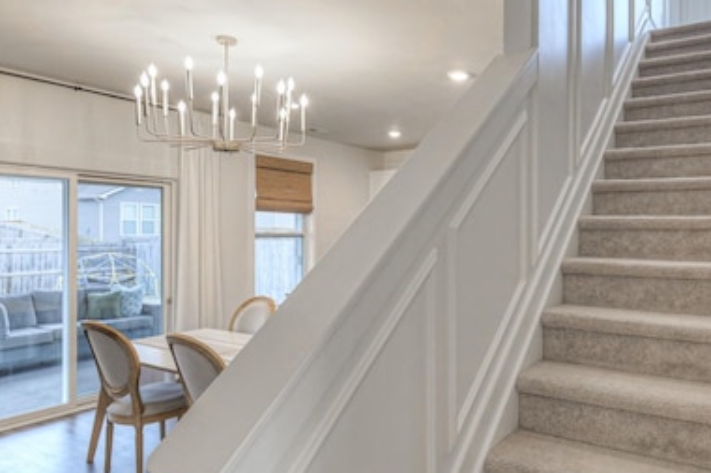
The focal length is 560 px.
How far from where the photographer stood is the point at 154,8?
3.10 m

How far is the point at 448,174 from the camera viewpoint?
1.38 m

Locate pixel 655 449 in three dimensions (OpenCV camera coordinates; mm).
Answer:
(822, 587, 1432)

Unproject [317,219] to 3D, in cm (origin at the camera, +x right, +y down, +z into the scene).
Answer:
(-42, -20, 694)

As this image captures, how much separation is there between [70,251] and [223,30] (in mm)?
2382

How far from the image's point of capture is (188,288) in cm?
539

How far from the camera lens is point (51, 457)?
385 cm

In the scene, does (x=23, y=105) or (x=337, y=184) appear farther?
(x=337, y=184)

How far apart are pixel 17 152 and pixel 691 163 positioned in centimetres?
443

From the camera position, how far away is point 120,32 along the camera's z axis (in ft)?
11.5

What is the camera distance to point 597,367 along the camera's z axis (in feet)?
5.67

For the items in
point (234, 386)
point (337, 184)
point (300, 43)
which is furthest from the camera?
point (337, 184)

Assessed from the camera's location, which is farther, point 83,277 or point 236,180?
point 236,180

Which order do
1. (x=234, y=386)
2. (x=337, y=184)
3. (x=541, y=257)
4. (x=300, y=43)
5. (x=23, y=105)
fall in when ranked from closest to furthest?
(x=234, y=386)
(x=541, y=257)
(x=300, y=43)
(x=23, y=105)
(x=337, y=184)

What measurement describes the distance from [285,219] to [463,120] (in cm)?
533

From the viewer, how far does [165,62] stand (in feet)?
13.3

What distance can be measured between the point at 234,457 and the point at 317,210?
239 inches

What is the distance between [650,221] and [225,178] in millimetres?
4459

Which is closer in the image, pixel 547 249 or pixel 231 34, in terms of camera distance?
pixel 547 249

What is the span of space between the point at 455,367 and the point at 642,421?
0.55 meters

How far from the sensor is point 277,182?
640 cm

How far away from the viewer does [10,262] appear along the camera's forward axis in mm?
4556

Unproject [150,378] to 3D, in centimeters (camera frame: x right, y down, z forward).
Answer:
(-159, 114, 484)
